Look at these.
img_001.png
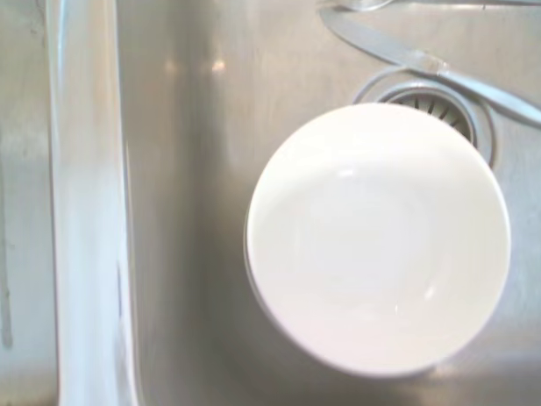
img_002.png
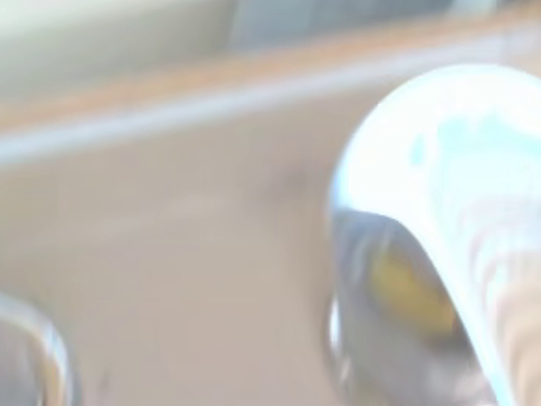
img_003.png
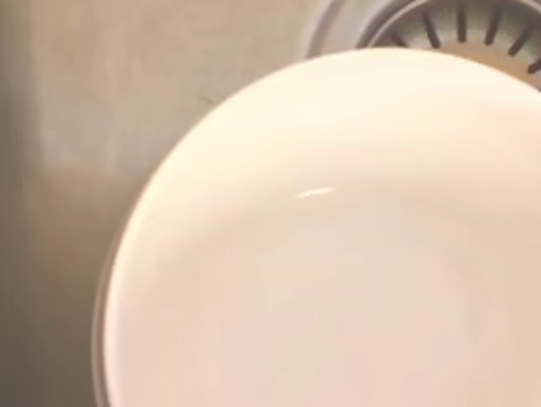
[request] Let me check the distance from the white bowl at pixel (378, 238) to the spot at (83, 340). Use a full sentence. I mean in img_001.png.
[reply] The distance from the white bowl at pixel (378, 238) to the spot at (83, 340) is 19.6 cm.
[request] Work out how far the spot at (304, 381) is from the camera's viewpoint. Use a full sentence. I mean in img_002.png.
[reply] The spot at (304, 381) sits 34.8 cm from the camera.
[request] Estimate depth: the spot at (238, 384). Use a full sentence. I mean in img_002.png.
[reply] The z-distance from the camera to the spot at (238, 384) is 35.0 cm.
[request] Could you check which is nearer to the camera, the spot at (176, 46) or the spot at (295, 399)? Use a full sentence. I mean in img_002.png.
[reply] Measured from the camera, the closer of the spot at (176, 46) and the spot at (295, 399) is the spot at (295, 399).
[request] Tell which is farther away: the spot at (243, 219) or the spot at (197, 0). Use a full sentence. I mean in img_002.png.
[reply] Comparing the spot at (197, 0) and the spot at (243, 219), the more distant object is the spot at (197, 0).
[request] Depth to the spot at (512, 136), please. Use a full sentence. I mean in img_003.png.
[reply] The distance between the lens and the spot at (512, 136) is 35.6 cm.
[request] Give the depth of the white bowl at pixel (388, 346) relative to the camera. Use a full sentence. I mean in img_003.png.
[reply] The white bowl at pixel (388, 346) appears at a camera distance of 37.2 cm.
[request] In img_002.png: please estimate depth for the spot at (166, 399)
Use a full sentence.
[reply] The spot at (166, 399) lies at roughly 34.9 cm from the camera.
